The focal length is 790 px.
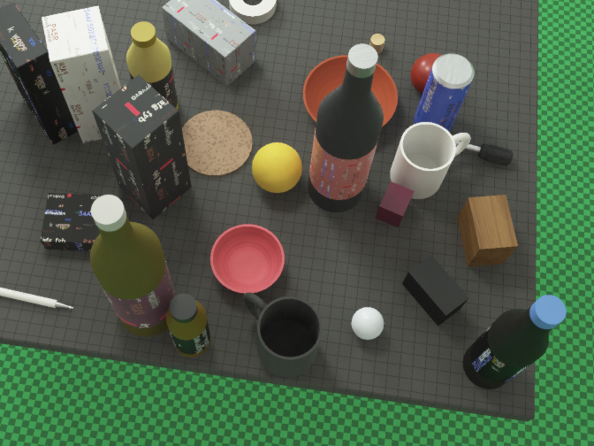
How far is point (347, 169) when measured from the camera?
950mm

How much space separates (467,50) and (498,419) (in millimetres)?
856

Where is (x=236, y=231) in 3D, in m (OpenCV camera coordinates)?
(-0.078, 0.011, 1.020)

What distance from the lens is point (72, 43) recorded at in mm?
922

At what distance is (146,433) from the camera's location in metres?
1.64

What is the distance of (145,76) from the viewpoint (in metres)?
1.00

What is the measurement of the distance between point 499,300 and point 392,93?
1.045 ft

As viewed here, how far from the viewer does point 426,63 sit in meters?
1.10

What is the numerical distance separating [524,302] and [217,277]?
0.40m

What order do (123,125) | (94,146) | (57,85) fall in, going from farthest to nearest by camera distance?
(94,146)
(57,85)
(123,125)

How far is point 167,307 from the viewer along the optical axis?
0.93m

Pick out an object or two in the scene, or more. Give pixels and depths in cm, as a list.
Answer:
- coaster (217, 142): 109.4 cm
- block (435, 290): 97.8 cm
- bottle (152, 61): 98.6 cm

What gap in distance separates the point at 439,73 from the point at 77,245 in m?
0.51

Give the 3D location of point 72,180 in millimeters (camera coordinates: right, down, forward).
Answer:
(-306, -58, 1065)

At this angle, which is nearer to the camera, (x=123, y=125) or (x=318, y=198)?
(x=123, y=125)

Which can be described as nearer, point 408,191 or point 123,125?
point 123,125

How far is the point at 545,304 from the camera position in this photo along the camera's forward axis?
0.78 metres

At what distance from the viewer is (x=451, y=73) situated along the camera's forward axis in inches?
39.42
